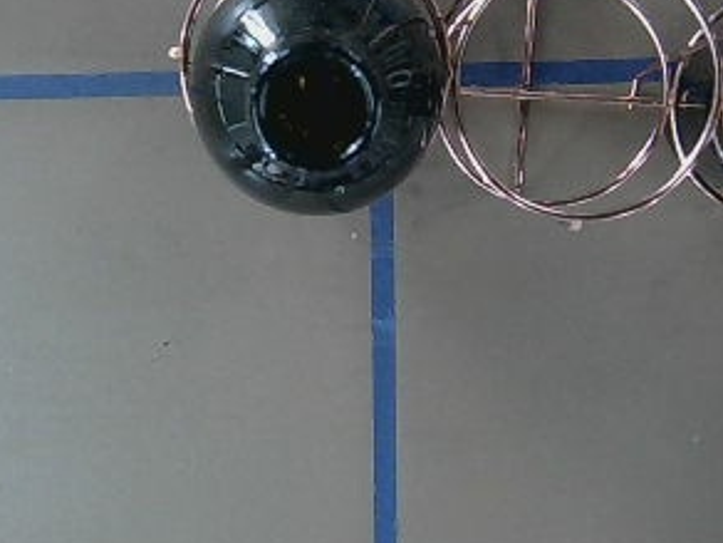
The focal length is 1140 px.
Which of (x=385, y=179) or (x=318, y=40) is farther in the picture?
(x=385, y=179)

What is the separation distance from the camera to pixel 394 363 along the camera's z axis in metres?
0.492

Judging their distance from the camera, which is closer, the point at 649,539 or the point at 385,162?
the point at 385,162

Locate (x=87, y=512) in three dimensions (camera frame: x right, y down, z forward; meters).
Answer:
(-0.119, 0.105, 0.498)

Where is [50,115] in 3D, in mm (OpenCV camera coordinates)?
(-130, -65, 474)

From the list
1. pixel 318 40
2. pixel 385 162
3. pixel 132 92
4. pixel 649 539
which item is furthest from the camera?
pixel 649 539

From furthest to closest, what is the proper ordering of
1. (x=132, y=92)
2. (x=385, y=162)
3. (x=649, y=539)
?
(x=649, y=539) > (x=132, y=92) > (x=385, y=162)

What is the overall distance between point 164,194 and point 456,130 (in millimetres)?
126

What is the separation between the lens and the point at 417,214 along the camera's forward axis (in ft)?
1.587

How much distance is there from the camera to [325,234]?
1.588ft

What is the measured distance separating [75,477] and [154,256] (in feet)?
0.338

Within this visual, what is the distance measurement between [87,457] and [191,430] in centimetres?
4.7

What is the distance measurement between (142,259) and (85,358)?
0.050 m

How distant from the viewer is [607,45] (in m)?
0.476

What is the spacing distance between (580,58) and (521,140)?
0.042 meters

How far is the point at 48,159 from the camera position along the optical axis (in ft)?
1.564

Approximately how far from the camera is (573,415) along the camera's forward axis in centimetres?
49.7

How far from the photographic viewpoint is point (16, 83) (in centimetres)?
47.2

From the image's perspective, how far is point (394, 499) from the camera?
1.643 ft

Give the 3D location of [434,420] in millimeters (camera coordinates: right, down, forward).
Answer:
(31, 64, 496)

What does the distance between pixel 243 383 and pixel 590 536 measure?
0.166 metres

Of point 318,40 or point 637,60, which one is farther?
point 637,60

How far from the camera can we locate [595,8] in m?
0.474
